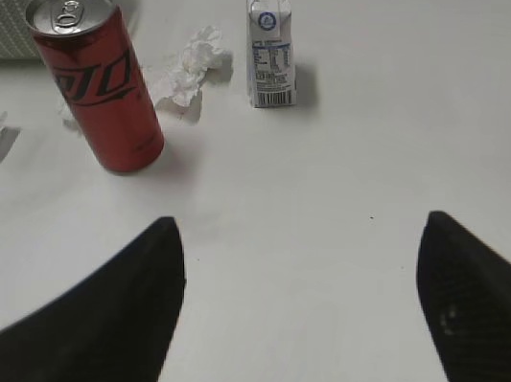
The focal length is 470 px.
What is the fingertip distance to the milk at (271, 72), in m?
The gap between the jaw tips and the milk at (271, 72) is about 0.293 m.
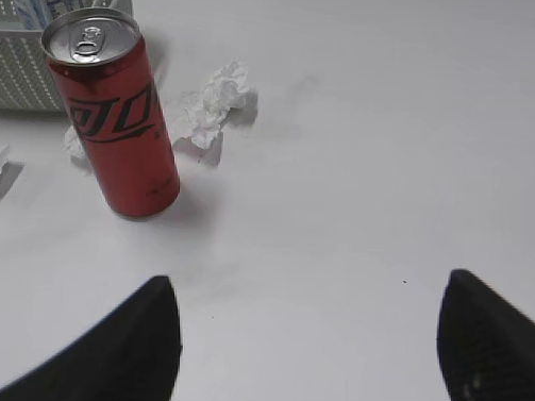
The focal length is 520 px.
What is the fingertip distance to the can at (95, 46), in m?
The gap between the jaw tips and the can at (95, 46) is about 0.234 m.
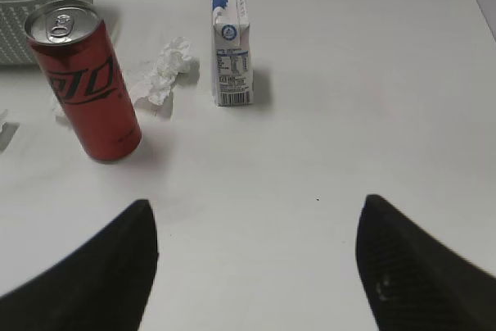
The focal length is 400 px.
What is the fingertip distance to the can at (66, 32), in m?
The gap between the jaw tips and the can at (66, 32) is about 0.237 m.
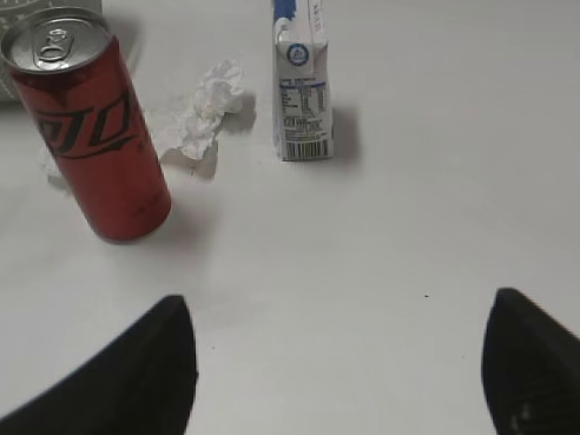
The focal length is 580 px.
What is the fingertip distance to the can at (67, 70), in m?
The gap between the jaw tips and the can at (67, 70) is about 0.225 m.
